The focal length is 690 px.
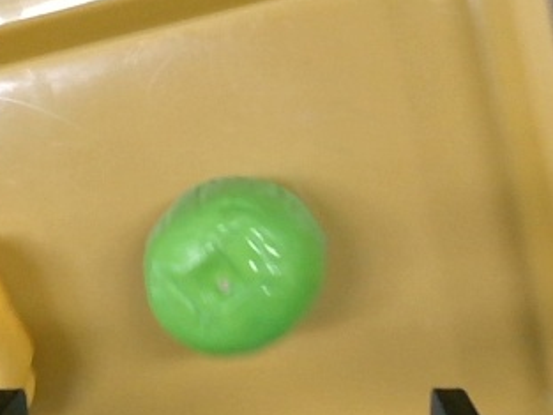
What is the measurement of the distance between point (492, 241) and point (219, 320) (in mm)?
133

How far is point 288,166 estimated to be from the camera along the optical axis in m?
0.31

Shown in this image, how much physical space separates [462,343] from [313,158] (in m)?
0.11

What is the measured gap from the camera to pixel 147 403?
0.33 m

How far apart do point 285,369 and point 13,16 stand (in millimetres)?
200

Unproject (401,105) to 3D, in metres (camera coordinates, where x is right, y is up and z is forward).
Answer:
(0.057, 0.047, 0.309)

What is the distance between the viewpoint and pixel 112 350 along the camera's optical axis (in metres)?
0.33

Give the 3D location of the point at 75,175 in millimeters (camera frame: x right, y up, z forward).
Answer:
(-94, 15, 316)

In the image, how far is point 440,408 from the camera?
0.466 feet

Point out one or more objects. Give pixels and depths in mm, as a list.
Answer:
- apple (234, 265): 264 mm

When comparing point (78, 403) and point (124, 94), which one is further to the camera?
point (78, 403)

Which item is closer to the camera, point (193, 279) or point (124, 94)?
point (193, 279)

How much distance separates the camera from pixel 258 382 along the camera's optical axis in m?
0.33

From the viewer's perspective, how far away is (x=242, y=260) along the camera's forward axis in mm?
264

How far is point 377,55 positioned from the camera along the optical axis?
0.31 m

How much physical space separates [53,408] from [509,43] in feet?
0.89

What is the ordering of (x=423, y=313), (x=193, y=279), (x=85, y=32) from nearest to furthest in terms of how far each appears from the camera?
(x=193, y=279)
(x=85, y=32)
(x=423, y=313)

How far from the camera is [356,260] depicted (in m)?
0.32
